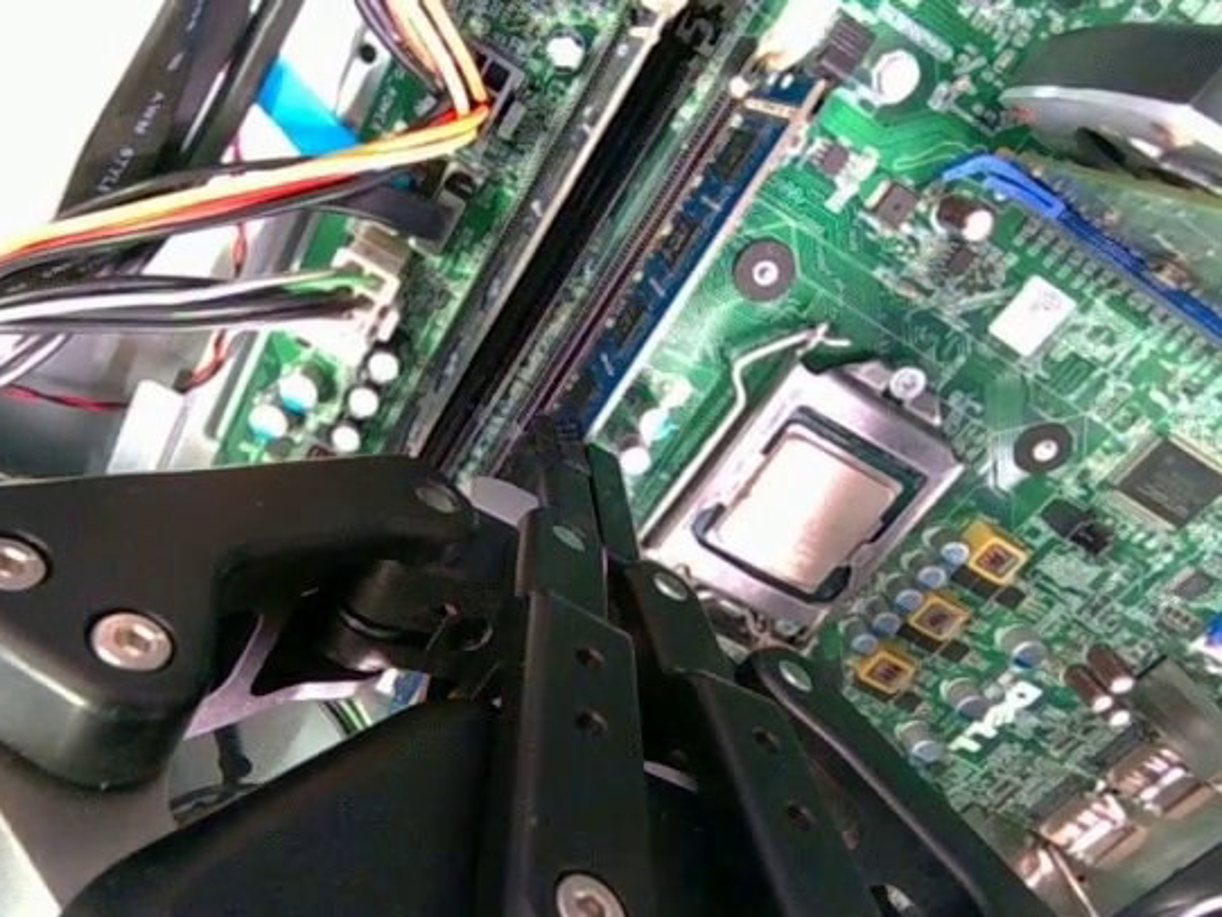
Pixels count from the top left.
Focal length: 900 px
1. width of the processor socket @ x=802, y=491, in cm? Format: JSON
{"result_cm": 6}
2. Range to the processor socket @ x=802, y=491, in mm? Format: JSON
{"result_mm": 192}
